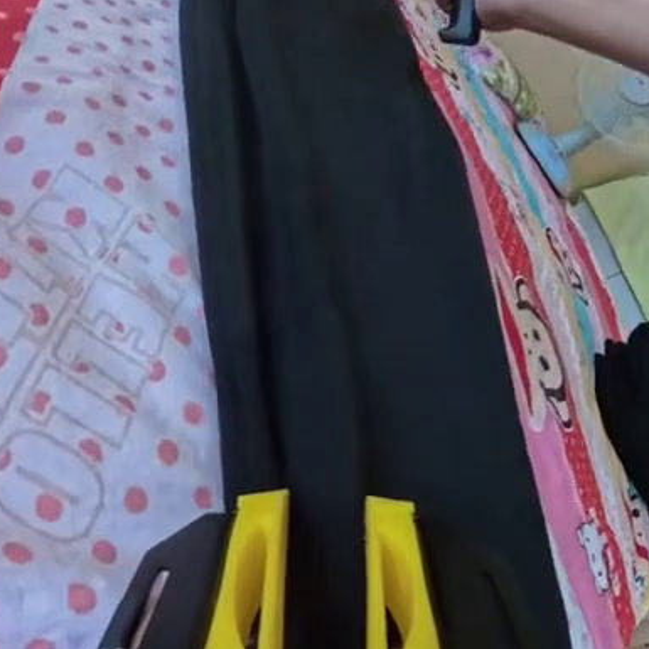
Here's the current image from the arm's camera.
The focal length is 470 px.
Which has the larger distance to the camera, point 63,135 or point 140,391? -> point 63,135
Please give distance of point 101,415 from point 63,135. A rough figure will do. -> about 5 in
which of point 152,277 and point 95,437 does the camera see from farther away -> point 152,277
